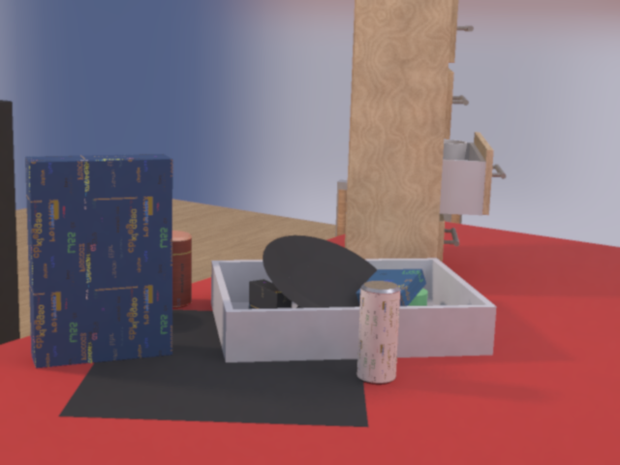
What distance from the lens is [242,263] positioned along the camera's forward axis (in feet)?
5.409

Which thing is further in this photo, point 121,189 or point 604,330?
point 604,330

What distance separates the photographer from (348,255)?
160.9cm

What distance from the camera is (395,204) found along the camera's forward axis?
1737 mm

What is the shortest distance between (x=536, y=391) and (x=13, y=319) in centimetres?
272.4

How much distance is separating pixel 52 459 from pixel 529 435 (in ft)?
1.825

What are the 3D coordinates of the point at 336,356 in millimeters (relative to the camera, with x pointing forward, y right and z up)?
(1403, 39, -180)

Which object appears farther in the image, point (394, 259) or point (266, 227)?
point (266, 227)

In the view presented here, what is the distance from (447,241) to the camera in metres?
1.855

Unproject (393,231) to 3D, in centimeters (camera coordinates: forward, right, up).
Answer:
(174.7, 15.2, 0.3)

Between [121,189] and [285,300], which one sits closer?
[121,189]

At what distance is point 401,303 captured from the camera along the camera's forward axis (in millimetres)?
1462

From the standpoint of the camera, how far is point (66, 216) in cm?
130.0

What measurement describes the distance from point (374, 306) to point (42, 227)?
45.7 cm

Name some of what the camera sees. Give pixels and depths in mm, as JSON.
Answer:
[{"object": "plate", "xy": [316, 271], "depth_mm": 1548}, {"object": "box", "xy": [99, 258], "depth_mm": 1329}]

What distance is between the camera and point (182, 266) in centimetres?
161.3

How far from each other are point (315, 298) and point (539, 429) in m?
0.430

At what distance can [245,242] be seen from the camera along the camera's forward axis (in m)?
6.076
